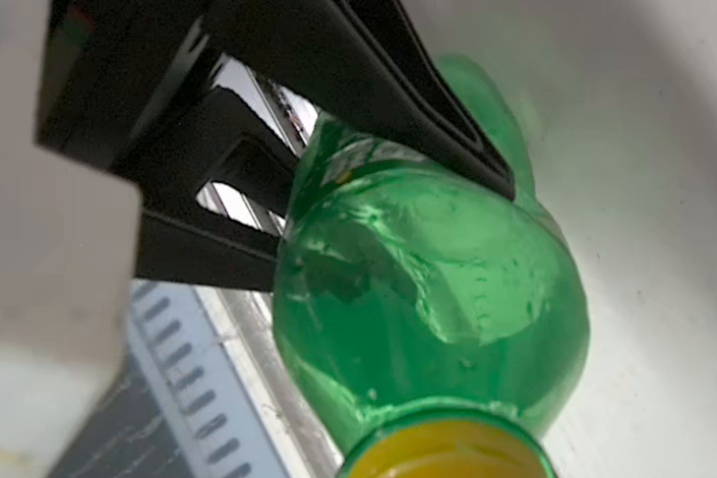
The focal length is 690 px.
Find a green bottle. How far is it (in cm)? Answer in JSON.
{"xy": [485, 359], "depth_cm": 10.8}
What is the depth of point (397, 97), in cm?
13.5
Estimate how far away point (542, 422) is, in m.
0.11
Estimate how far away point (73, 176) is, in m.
0.08
